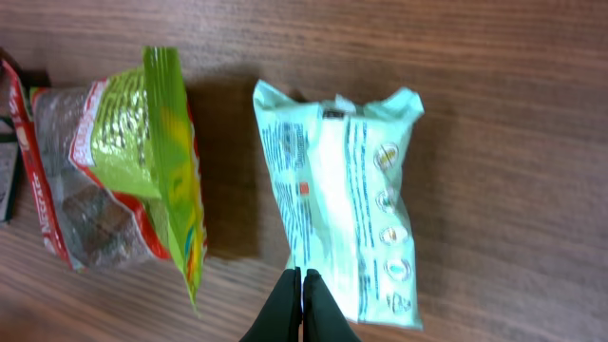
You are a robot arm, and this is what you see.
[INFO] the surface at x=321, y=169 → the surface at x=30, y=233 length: 27.8 centimetres
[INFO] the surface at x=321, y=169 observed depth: 13.4 centimetres
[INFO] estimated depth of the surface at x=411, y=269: 13.6 centimetres
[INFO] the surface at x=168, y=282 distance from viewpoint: 22.6 centimetres
